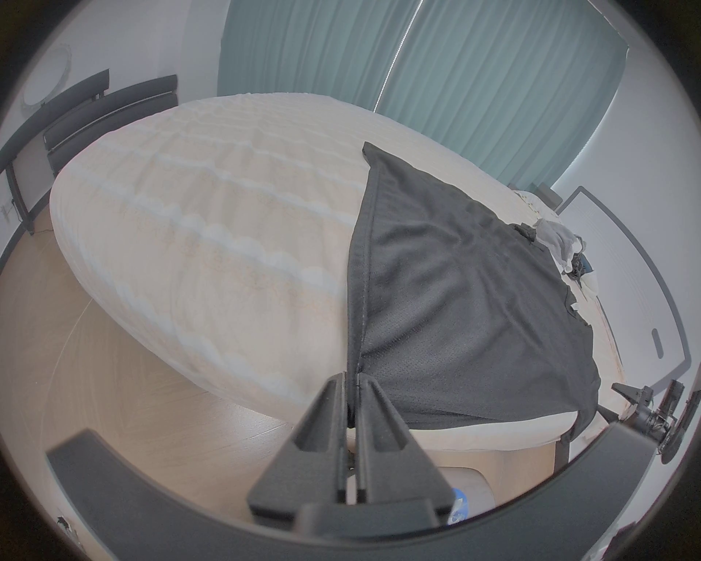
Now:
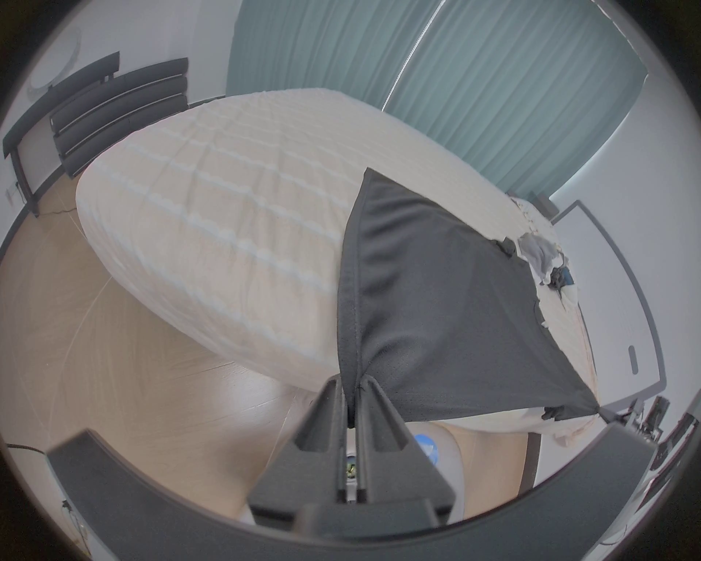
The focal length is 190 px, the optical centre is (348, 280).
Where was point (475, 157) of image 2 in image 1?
[472, 153]
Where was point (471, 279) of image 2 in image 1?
[506, 264]
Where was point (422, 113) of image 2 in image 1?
[414, 113]
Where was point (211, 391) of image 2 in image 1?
[197, 421]
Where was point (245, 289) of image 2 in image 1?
[178, 281]
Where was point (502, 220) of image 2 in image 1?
[511, 209]
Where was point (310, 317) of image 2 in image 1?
[276, 326]
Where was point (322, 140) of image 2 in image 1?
[309, 126]
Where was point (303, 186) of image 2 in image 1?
[281, 160]
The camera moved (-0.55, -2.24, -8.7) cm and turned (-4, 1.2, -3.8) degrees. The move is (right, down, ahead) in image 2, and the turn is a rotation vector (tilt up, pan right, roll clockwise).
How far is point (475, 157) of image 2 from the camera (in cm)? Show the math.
Same point in image 1: (472, 153)
Lens distortion: too large to triangulate
Depth ≈ 124.4 cm
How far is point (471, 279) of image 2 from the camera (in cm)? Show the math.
Same point in image 1: (506, 264)
Lens distortion: too large to triangulate
Depth ≈ 31.0 cm
